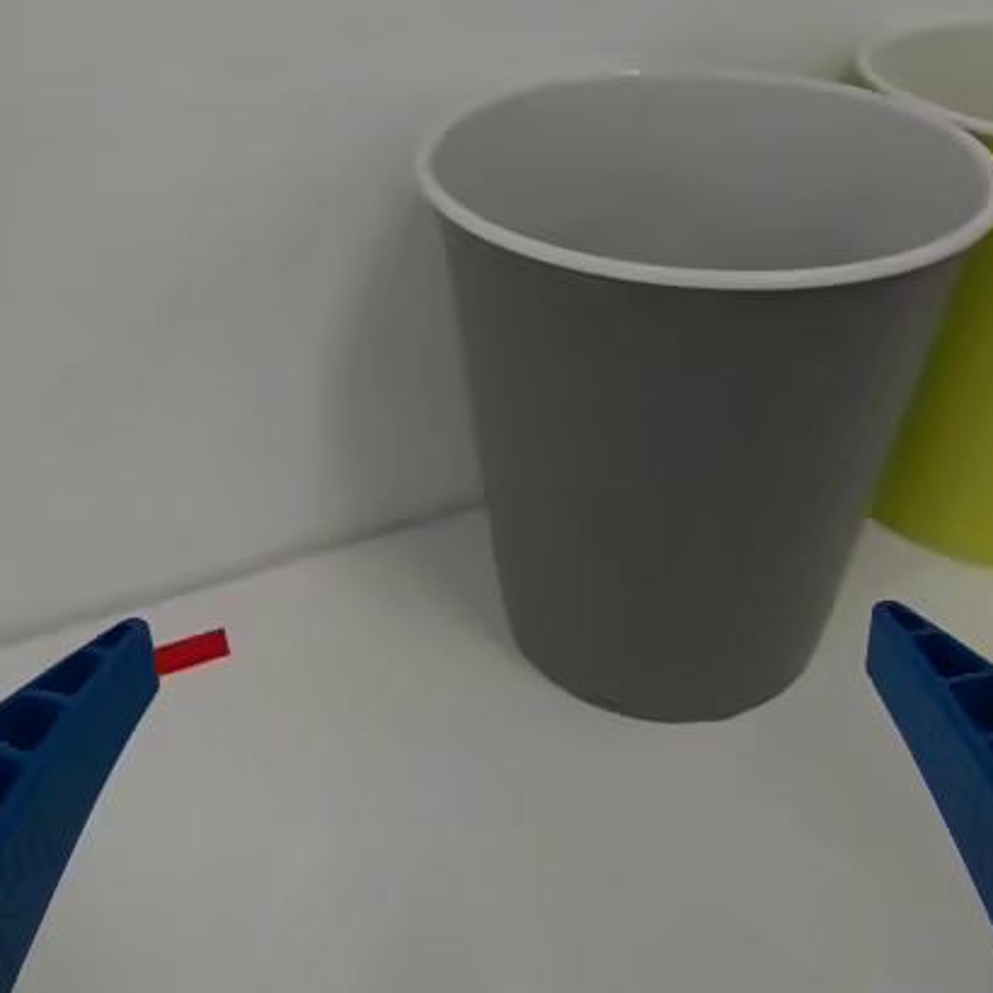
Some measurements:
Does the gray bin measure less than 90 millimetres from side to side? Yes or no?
No.
